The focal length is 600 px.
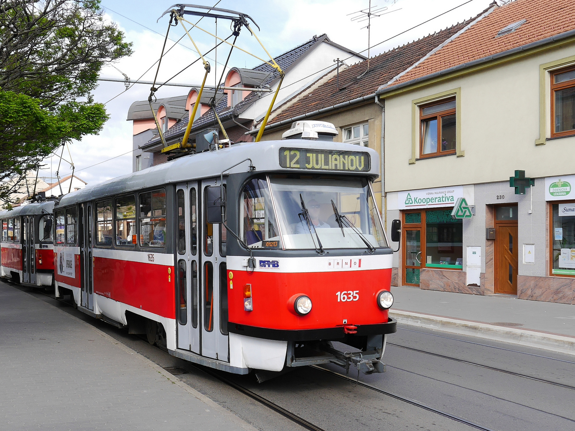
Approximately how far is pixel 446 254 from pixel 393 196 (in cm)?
285

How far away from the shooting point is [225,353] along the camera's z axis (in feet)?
22.8

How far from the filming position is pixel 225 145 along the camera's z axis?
26.8 ft

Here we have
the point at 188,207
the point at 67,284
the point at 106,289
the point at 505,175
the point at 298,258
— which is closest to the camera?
the point at 298,258

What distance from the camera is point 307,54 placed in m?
29.4

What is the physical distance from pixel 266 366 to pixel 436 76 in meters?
14.1

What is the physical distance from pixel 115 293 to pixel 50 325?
226cm

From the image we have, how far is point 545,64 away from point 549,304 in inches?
239

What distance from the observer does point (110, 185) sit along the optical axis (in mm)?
10768

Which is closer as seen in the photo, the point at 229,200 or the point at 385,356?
the point at 229,200

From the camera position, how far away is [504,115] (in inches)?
656

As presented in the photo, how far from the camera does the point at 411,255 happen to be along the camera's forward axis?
19.9 meters

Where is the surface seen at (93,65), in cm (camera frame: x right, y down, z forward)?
(-363, -282, 1117)

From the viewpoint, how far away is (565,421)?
5.99m

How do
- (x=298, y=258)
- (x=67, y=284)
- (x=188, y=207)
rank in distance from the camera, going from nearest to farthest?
1. (x=298, y=258)
2. (x=188, y=207)
3. (x=67, y=284)

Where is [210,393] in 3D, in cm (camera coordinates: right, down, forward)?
(-90, 208, 700)

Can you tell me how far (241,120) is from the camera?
1122 inches

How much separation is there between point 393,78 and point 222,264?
15.2 meters

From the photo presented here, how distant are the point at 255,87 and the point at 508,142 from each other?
48.4 feet

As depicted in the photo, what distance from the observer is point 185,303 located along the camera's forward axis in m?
7.74

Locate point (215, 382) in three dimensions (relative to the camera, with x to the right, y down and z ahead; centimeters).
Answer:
(-91, 209, 755)

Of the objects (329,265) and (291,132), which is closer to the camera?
(329,265)
